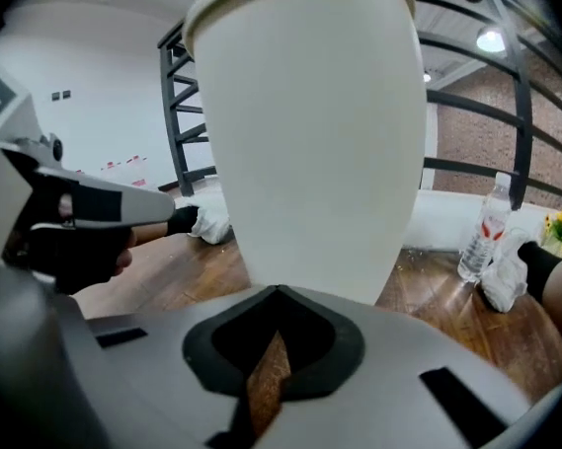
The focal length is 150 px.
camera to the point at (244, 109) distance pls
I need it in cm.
About 8.7 centimeters
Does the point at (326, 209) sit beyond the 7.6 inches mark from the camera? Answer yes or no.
No
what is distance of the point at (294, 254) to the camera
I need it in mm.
About 138 millimeters
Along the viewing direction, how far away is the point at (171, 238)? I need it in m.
About 0.498 meters
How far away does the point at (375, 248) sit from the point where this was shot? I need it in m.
About 0.114 meters
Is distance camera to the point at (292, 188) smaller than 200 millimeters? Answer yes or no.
Yes
